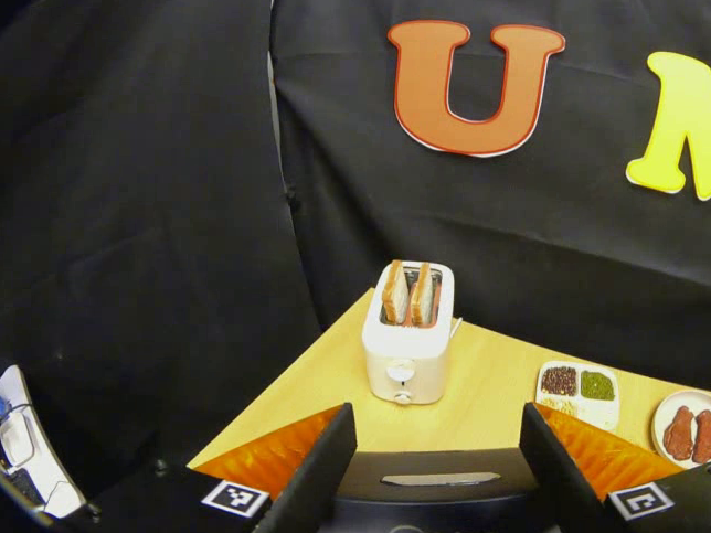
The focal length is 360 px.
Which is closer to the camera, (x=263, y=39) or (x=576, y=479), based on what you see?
(x=576, y=479)

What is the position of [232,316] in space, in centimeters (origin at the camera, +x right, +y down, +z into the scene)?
(-33.4, 14.5, 89.5)

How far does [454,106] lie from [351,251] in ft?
1.500

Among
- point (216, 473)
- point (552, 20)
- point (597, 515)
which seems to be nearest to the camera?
point (597, 515)

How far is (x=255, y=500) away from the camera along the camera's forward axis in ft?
0.236

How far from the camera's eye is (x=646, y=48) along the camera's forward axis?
0.292m

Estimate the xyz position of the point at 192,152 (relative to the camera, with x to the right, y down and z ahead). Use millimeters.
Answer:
(-354, -256, 646)

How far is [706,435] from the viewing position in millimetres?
281

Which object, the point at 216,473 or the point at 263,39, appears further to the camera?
the point at 263,39

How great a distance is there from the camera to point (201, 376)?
0.891 m

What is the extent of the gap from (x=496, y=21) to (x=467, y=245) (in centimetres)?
48.1

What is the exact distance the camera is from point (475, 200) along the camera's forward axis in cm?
60.3

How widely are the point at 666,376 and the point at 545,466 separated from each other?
31.78 inches

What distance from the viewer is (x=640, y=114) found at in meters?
0.361

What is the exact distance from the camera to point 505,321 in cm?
69.9

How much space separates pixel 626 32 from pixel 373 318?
0.627m

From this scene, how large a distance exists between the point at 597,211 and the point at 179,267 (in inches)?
33.78

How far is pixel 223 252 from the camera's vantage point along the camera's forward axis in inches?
31.71

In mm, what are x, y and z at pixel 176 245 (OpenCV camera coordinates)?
(-406, -50, 714)

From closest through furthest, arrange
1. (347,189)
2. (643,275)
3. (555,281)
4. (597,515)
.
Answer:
(597,515) < (643,275) < (555,281) < (347,189)

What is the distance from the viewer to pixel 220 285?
2.741 feet

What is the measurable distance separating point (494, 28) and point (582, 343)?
73.7 centimetres
